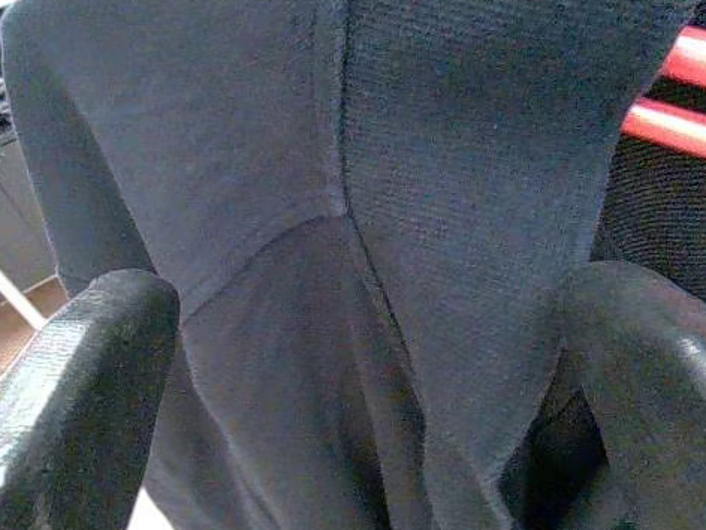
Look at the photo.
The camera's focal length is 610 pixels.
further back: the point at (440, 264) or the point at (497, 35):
point at (440, 264)
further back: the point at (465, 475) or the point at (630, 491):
point at (465, 475)
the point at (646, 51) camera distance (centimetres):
9
